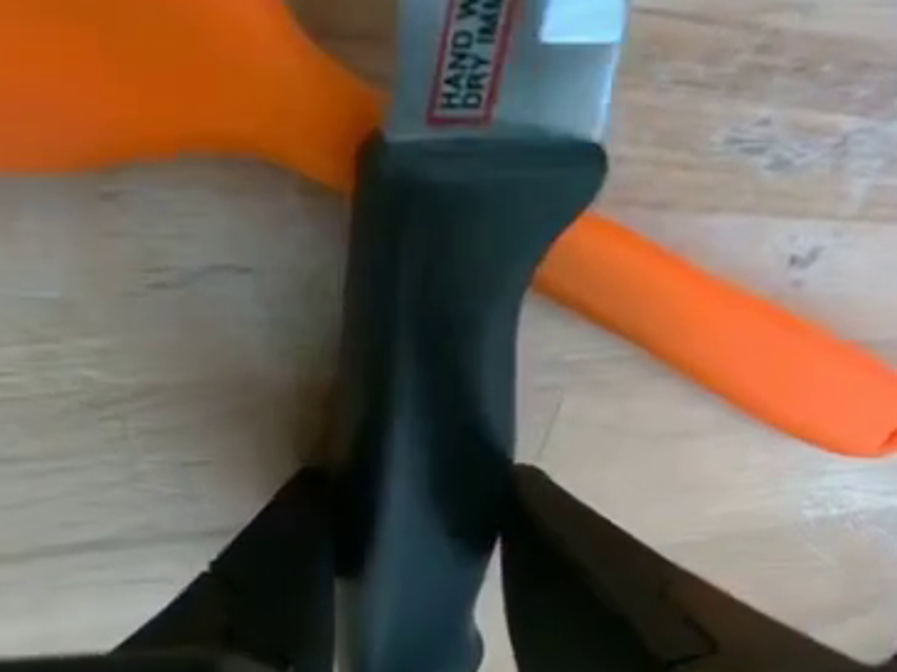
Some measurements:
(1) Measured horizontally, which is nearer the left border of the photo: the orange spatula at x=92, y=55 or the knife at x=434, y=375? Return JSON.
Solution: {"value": "the orange spatula"}
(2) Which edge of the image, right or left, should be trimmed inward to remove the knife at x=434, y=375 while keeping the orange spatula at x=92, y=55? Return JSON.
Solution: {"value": "right"}
